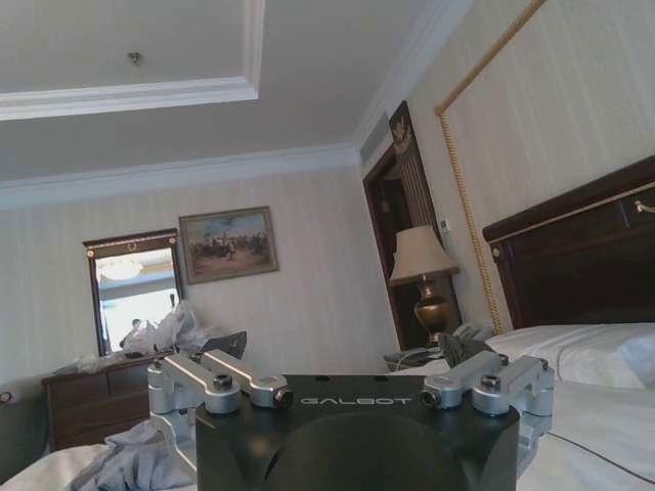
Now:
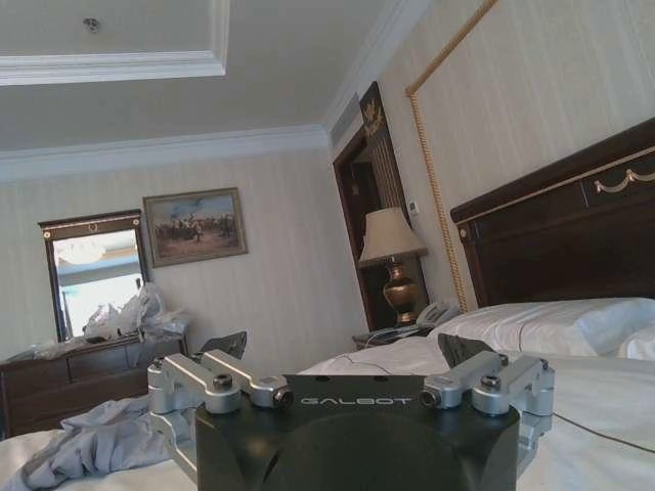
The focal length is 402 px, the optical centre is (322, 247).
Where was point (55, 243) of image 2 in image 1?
[97, 261]
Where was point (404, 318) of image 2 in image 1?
[436, 338]
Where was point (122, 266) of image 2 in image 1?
[158, 281]
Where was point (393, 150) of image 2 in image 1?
[423, 168]
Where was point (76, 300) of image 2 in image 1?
[114, 314]
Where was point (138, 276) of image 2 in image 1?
[173, 292]
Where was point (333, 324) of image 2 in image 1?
[363, 342]
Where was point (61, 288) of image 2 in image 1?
[102, 303]
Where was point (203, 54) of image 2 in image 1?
[236, 80]
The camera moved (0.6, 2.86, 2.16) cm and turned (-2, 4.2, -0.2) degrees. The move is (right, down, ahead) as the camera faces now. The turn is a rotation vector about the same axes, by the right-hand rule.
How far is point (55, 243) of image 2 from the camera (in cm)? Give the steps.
Match in image 1: (97, 261)
Lens distortion: small
Corrected for the turn = (97, 261) rotated by (2, -4.2, 0.2) degrees = (57, 246)
Shift in y = 246 - 243 = 3 px, too small to triangulate
Estimated depth ≈ 313.8 cm
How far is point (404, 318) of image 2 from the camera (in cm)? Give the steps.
Match in image 1: (436, 338)
Lens distortion: small
Corrected for the turn = (436, 338) rotated by (2, -4.2, 0.2) degrees = (404, 322)
Shift in y = 322 - 318 = 4 px, too small to triangulate
Estimated depth ≈ 242.7 cm
